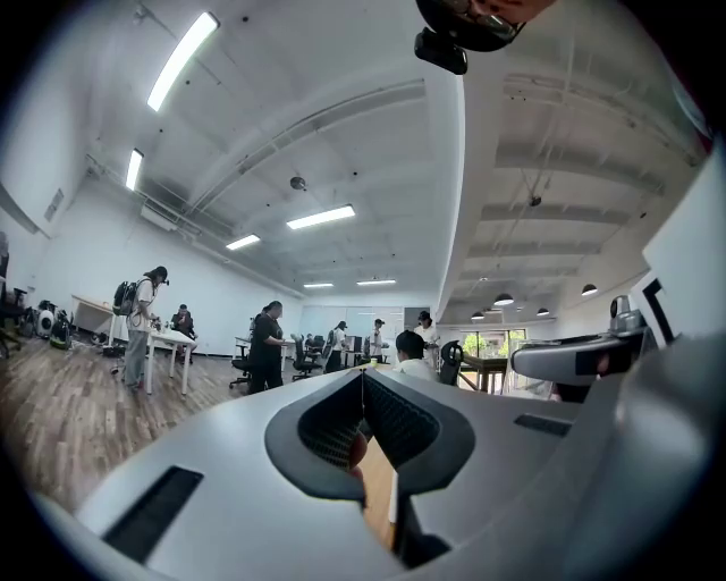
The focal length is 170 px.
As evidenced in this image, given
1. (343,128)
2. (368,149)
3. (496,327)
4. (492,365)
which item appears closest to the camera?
(492,365)

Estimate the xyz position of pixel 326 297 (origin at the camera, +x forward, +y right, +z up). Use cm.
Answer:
(650.9, -137.5, -43.8)

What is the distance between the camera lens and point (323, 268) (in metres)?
6.19

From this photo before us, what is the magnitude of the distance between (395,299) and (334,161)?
4585 millimetres

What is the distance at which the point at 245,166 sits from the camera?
2159 mm

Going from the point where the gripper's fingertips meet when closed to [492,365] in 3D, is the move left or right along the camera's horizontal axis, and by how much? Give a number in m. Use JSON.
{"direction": "right", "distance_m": 0.828}

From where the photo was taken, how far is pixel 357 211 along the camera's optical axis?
3.45 metres

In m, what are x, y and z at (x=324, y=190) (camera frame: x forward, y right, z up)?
(2.927, -0.688, 1.813)

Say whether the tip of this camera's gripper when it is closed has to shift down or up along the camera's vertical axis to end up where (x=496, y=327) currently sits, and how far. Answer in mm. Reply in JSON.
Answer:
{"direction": "down", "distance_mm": 1486}

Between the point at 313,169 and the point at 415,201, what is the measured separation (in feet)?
6.38

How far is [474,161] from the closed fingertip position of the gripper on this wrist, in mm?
1281

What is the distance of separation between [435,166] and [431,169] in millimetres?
80

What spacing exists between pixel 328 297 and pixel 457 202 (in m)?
5.77

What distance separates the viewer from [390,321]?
18.515 feet

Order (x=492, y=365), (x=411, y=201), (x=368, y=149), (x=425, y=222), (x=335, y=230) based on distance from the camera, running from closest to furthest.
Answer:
1. (x=492, y=365)
2. (x=368, y=149)
3. (x=411, y=201)
4. (x=425, y=222)
5. (x=335, y=230)

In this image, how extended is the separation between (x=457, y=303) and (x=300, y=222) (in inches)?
245.76

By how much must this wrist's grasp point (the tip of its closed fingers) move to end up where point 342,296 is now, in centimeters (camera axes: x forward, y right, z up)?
(625.0, -74.8, -32.9)

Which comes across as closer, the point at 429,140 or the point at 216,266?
the point at 429,140

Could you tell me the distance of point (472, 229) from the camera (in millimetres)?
1422

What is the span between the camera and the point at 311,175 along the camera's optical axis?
2.60 metres

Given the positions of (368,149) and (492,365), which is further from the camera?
(368,149)

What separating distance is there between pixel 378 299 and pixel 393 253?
1.81 meters

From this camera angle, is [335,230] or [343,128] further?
[335,230]

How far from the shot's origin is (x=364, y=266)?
19.388 ft

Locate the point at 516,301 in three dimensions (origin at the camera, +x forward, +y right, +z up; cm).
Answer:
(541.1, 614.0, -58.6)

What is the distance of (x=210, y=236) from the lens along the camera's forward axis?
3608 millimetres

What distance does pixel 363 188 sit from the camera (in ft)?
9.42
